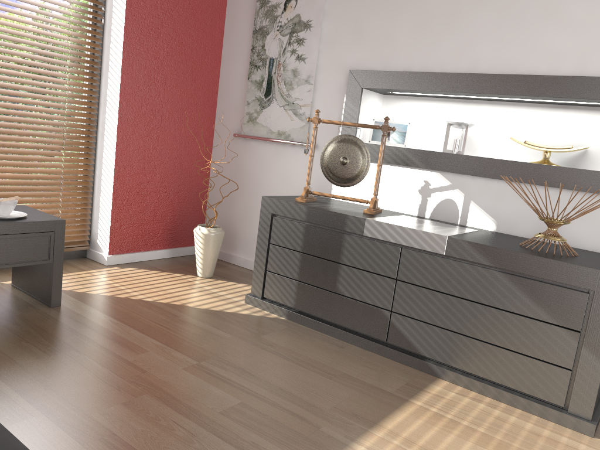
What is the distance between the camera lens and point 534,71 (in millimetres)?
2478

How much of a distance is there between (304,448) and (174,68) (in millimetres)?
2627

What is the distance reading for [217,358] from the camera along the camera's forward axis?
2148 millimetres

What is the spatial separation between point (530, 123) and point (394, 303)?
124cm

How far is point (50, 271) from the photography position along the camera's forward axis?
244cm

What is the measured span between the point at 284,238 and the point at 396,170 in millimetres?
764

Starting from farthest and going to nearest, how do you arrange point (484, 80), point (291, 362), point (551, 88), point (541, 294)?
point (484, 80)
point (551, 88)
point (291, 362)
point (541, 294)

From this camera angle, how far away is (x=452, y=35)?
8.87 ft

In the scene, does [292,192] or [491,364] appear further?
[292,192]

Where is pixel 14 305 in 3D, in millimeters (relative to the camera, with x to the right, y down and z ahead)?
(-1334, 377, 2432)

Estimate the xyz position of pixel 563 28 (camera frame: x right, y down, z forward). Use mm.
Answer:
(1216, -906, 2394)

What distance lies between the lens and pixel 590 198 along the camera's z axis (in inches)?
93.0

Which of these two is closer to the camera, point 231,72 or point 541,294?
point 541,294

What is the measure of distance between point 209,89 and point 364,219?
181cm

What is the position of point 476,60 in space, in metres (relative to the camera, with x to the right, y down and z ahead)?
(0.89, -0.83, 2.64)

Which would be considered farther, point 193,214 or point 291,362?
point 193,214

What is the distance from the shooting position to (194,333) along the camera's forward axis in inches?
93.5

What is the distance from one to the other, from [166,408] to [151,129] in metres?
2.11

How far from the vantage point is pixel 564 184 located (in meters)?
2.41

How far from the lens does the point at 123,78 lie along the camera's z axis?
313cm

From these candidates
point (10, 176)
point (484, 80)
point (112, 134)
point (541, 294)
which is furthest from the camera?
point (112, 134)

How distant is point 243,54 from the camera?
3.58 m

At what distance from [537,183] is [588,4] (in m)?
0.82
